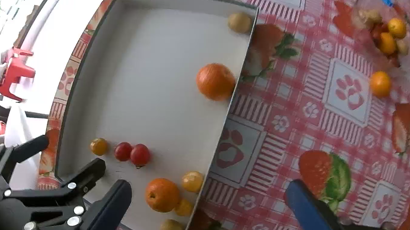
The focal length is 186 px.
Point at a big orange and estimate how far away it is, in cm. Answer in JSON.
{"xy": [215, 81], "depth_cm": 18.0}
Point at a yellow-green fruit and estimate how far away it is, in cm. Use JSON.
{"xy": [239, 22], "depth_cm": 19.2}
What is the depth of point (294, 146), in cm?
19.6
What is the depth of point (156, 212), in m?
0.211
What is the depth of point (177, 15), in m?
0.225
